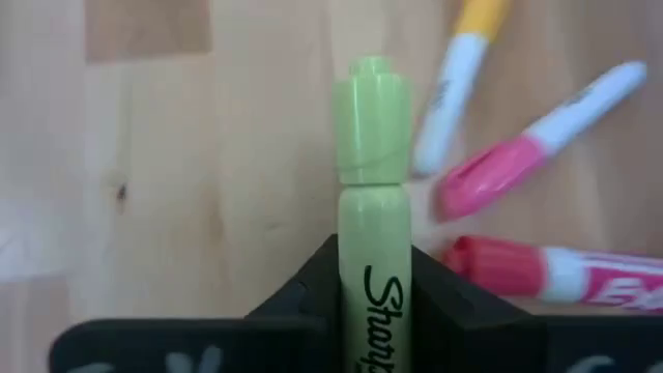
Robot, how far up or down in your own frame do you need to shift to line up with the green marker located at x=370, y=197? Answer in a sentence. The up/down move of the end effector in its own frame that lines it up with the green marker located at x=370, y=197 is 2.8 centimeters up.
Find the depth of the green marker located at x=370, y=197. Answer in a sentence. The green marker located at x=370, y=197 appears at a camera distance of 7.4 centimeters.
